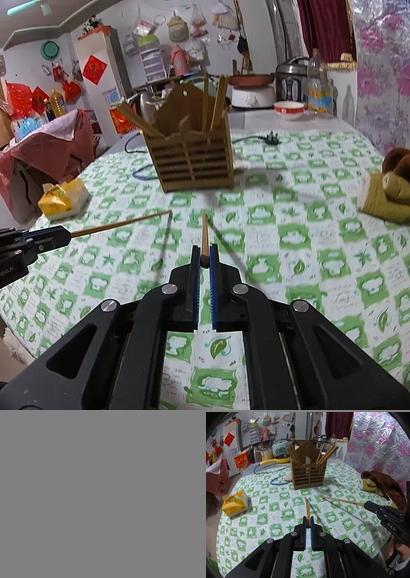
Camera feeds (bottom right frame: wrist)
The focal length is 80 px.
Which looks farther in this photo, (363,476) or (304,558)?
(363,476)

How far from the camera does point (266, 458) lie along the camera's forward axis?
743 millimetres

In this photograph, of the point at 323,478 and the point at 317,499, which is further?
the point at 323,478

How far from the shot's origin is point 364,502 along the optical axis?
31.4 centimetres

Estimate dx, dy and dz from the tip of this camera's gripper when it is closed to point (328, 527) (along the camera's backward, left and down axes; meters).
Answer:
(-0.101, -0.063, 0.057)

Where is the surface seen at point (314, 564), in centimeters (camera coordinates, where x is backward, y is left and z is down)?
(-15.2, -1.6, 17.0)

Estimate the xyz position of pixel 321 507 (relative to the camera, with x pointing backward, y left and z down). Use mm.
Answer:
(-287, -49, 32)

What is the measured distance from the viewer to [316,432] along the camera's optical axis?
1.72 meters

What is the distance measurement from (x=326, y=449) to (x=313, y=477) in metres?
0.73

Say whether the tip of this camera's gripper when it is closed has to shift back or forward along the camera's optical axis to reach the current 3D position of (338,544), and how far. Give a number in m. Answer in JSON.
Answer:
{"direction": "back", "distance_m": 0.067}

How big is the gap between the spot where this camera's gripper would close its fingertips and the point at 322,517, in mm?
139

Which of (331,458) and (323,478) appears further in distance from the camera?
(331,458)

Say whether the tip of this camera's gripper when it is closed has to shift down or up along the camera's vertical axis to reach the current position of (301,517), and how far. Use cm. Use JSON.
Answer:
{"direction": "down", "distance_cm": 2.8}

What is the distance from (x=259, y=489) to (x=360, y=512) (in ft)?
1.58

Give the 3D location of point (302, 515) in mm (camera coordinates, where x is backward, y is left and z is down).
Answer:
(-260, 21, 56)

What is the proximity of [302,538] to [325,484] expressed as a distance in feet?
1.13

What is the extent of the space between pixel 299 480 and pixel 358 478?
42.9 centimetres

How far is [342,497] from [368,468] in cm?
47.1

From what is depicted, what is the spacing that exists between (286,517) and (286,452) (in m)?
0.76

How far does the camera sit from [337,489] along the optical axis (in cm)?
36.4

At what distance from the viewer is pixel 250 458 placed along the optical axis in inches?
26.06

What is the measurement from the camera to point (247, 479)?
16.15 inches

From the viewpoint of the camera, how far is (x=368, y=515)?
261 mm

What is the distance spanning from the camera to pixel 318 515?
0.26 metres

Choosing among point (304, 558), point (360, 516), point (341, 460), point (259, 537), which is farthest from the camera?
point (341, 460)

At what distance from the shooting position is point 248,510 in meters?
0.25

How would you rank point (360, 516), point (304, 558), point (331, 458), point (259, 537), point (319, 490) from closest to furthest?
point (304, 558)
point (259, 537)
point (360, 516)
point (319, 490)
point (331, 458)
